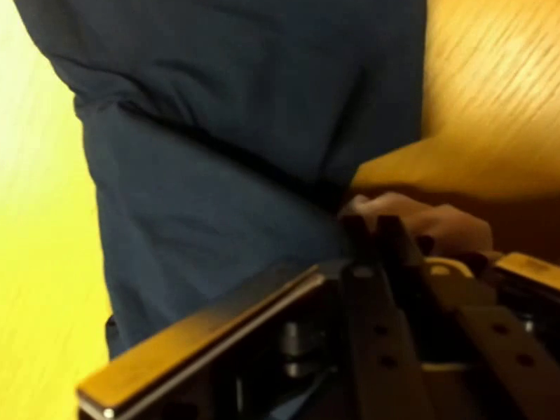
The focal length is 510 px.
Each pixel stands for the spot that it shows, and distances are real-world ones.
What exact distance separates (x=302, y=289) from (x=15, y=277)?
0.229 meters

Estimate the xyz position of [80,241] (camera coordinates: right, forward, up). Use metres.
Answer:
(-0.104, 0.272, -0.016)

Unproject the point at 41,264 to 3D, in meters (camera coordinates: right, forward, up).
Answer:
(-0.130, 0.283, -0.030)

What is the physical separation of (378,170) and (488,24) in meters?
0.071

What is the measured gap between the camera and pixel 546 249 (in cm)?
22.4

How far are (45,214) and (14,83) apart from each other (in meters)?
0.068

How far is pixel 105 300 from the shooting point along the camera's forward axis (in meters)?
0.285

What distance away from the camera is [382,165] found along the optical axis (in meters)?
0.222

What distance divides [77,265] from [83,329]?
43mm

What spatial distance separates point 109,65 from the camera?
0.201 m

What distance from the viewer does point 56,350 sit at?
1.016 feet

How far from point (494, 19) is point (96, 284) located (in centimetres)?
23.1

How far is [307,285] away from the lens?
12.3 centimetres

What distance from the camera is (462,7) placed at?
193 millimetres

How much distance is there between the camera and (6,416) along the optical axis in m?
0.342

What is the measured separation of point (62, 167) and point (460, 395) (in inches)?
8.69

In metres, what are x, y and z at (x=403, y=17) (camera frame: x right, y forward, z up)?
(0.047, 0.192, 0.073)

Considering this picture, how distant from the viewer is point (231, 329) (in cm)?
10.6
